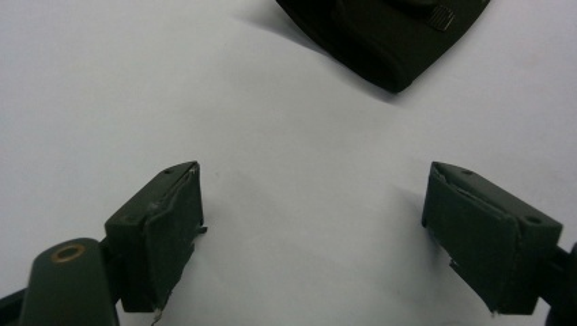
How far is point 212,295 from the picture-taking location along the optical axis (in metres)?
0.10

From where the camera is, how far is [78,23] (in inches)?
6.27

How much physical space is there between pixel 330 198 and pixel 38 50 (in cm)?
16.4

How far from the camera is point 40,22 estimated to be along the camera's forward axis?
16.0 cm

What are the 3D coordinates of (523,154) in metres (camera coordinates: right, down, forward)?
(0.106, -0.004, 0.132)

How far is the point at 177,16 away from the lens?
6.40 inches

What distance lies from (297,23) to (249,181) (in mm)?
91

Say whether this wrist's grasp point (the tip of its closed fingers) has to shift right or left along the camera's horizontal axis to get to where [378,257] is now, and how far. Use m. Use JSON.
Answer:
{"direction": "right", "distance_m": 0.026}

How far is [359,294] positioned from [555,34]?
0.18 meters

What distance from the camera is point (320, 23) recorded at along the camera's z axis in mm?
153

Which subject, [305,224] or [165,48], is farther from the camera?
[165,48]

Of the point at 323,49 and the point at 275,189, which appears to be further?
the point at 323,49

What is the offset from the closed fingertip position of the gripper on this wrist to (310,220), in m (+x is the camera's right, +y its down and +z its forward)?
(0.000, 0.016, 0.004)

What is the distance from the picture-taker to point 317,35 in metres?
0.15

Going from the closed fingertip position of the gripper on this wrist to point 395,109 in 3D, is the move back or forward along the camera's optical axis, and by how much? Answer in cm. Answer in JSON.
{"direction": "forward", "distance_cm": 2.9}

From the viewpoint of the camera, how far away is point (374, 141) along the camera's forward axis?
133mm

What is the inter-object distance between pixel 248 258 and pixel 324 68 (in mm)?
99

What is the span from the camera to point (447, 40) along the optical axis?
151 millimetres

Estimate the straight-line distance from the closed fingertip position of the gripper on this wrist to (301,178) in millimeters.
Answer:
12

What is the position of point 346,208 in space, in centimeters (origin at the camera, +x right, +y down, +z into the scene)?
(2.3, 1.8, 11.9)

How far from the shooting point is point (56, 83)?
14.0cm

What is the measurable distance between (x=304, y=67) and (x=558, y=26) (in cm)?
14.5

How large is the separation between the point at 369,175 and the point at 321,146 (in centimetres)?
2.4

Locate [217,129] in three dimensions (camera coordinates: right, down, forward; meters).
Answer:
(-0.032, -0.015, 0.132)
